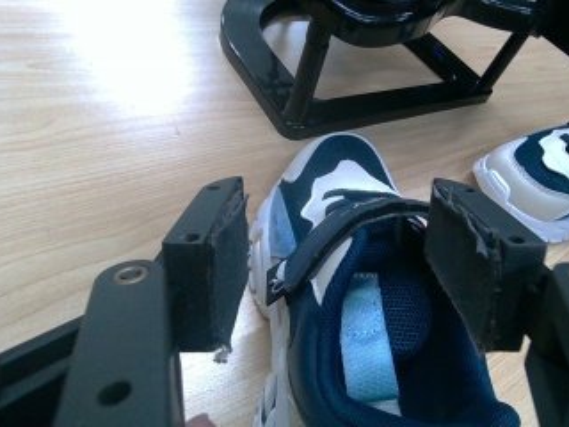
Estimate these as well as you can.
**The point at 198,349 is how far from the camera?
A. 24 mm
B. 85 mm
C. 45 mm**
B. 85 mm

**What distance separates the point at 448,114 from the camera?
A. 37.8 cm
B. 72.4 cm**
A. 37.8 cm

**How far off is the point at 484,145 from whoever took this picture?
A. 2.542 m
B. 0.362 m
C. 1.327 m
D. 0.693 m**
B. 0.362 m

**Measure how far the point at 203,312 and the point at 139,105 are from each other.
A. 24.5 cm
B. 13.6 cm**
A. 24.5 cm

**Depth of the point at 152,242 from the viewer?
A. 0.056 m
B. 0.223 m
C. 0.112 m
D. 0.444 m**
B. 0.223 m

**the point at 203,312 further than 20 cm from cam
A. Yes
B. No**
B. No

